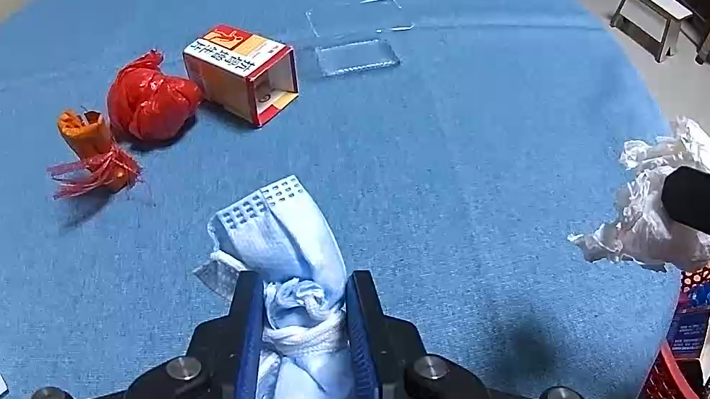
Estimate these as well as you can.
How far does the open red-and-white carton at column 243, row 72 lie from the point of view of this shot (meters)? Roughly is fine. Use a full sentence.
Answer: The open red-and-white carton at column 243, row 72 lies at roughly 0.31 m from the camera.
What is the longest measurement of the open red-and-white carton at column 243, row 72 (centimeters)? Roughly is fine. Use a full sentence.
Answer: The actual length of the open red-and-white carton at column 243, row 72 is close to 10 cm.
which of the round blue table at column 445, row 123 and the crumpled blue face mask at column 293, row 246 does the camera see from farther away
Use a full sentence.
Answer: Looking at the round blue table at column 445, row 123 and the crumpled blue face mask at column 293, row 246, the one further back is the round blue table.
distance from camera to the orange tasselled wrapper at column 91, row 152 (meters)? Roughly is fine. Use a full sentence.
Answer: The orange tasselled wrapper at column 91, row 152 has a depth from the camera of 0.28 m.
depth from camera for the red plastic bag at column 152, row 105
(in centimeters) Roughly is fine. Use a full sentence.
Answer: The camera sees the red plastic bag at column 152, row 105 at a depth of 31 cm.
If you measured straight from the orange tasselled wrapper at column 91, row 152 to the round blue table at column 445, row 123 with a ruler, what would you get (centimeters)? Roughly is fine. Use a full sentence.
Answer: distance from the orange tasselled wrapper at column 91, row 152 to the round blue table at column 445, row 123 is roughly 26 cm
